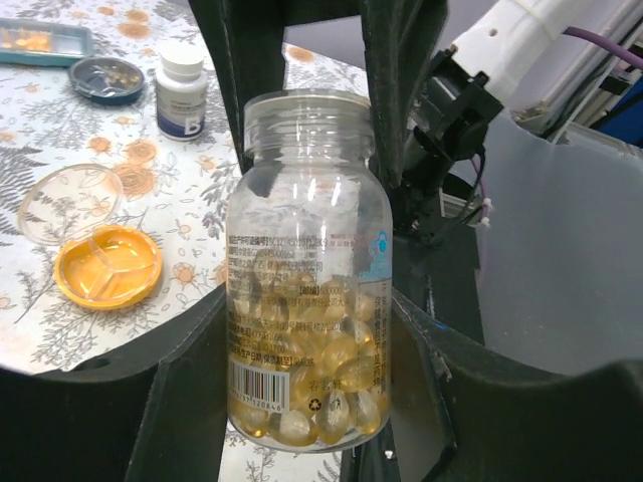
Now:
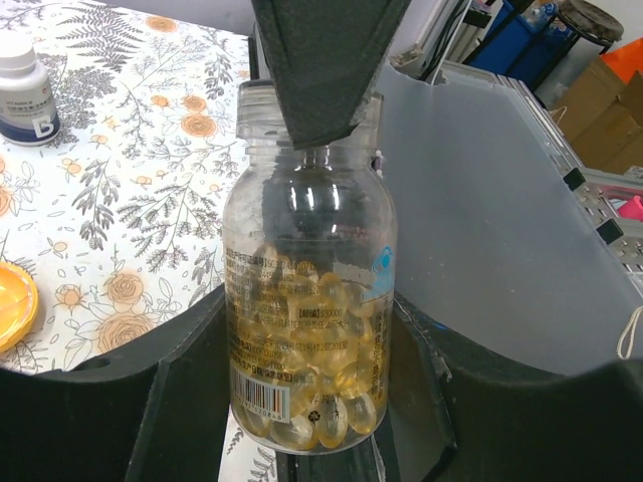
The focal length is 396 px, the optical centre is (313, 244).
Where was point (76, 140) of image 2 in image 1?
[214, 141]
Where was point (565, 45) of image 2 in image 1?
out of view
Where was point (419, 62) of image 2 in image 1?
[543, 120]
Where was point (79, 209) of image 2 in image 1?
[206, 200]
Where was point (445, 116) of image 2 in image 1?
[564, 177]
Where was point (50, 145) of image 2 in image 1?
[193, 142]
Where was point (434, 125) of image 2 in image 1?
[551, 183]
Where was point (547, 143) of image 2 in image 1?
out of view
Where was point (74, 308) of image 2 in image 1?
[186, 285]
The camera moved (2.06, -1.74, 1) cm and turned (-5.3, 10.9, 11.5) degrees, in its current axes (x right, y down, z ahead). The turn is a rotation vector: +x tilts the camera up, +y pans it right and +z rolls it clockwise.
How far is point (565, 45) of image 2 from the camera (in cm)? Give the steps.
Same point in image 1: out of view, so can't triangulate
Estimated depth ≈ 203.6 cm
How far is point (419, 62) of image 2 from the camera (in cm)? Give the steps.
Same point in image 1: (543, 120)
Lens distortion: small
Corrected for the turn = (543, 120) rotated by (5.3, -10.9, -11.5) degrees = (428, 56)
Parallax in x = 428 − 419 = 9 px, too small to triangulate
Estimated depth ≈ 69.0 cm
